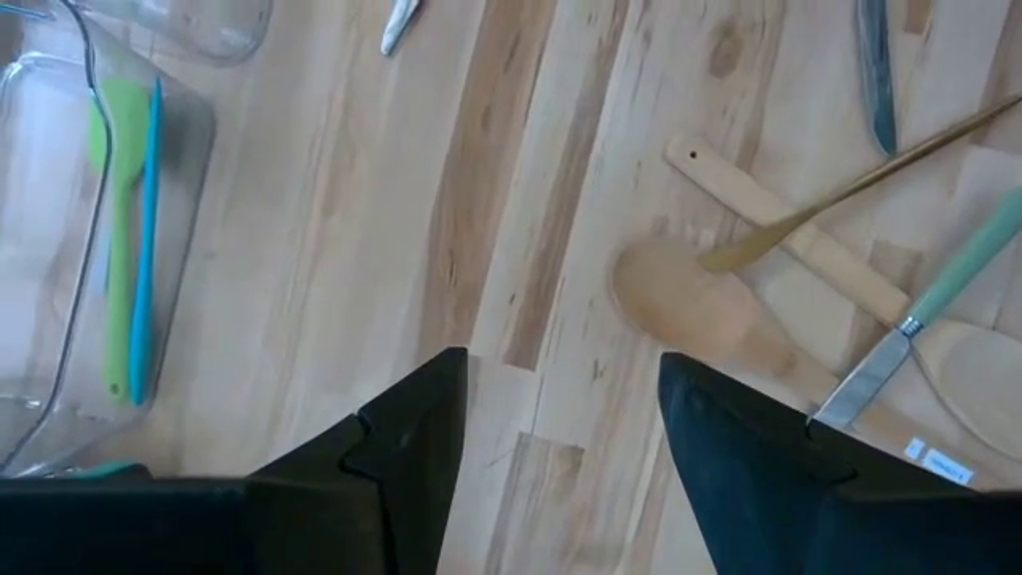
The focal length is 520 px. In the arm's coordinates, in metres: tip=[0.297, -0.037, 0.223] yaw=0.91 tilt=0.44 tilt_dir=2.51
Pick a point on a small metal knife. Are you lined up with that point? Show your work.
Small metal knife: pixel (879, 117)
Where the gripper would land: (536, 352)
Offset right in the picture: about 0.210 m
Offset up in the picture: about 0.143 m
Picture right, in the arm's axes = (cos(yaw), sin(yaw)) = (cos(0.91), sin(0.91)) = (0.614, 0.790)
Picture up, in the arm's axes = (-sin(yaw), cos(yaw)) = (-0.790, 0.614)
Move = offset right * picture right + offset up * picture up = 0.210 * (0.614, 0.790) + 0.143 * (-0.790, 0.614) = (0.016, 0.254) m
Goal = tip + move = (0.297, -0.037) + (0.016, 0.254) = (0.313, 0.217) m
Distance to move = sqrt(0.016^2 + 0.254^2) = 0.255 m
Lined up (within 0.02 m)? 0.255 >= 0.02, so no
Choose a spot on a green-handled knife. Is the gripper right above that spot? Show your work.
Green-handled knife: pixel (882, 361)
Where the gripper would land: (536, 352)
Offset right in the picture: about 0.207 m
Offset up in the picture: about -0.006 m
Picture right, in the arm's axes = (cos(yaw), sin(yaw)) = (cos(0.91), sin(0.91)) = (0.614, 0.790)
Picture up, in the arm's axes = (-sin(yaw), cos(yaw)) = (-0.790, 0.614)
Move = offset right * picture right + offset up * picture up = 0.207 * (0.614, 0.790) + (-0.006) * (-0.790, 0.614) = (0.132, 0.160) m
Goal = tip + move = (0.297, -0.037) + (0.132, 0.160) = (0.429, 0.123) m
Distance to move = sqrt(0.132^2 + 0.160^2) = 0.207 m
Lined up (within 0.02 m)? 0.207 >= 0.02, so no
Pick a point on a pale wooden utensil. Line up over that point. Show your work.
Pale wooden utensil: pixel (966, 353)
Where the gripper would land: (536, 352)
Offset right in the picture: about 0.261 m
Offset up in the picture: about -0.002 m
Picture right, in the arm's axes = (cos(yaw), sin(yaw)) = (cos(0.91), sin(0.91)) = (0.614, 0.790)
Picture up, in the arm's axes = (-sin(yaw), cos(yaw)) = (-0.790, 0.614)
Move = offset right * picture right + offset up * picture up = 0.261 * (0.614, 0.790) + (-0.002) * (-0.790, 0.614) = (0.162, 0.205) m
Goal = tip + move = (0.297, -0.037) + (0.162, 0.205) = (0.459, 0.168) m
Distance to move = sqrt(0.162^2 + 0.205^2) = 0.261 m
Lined up before the move (within 0.02 m)? 0.261 >= 0.02, so no
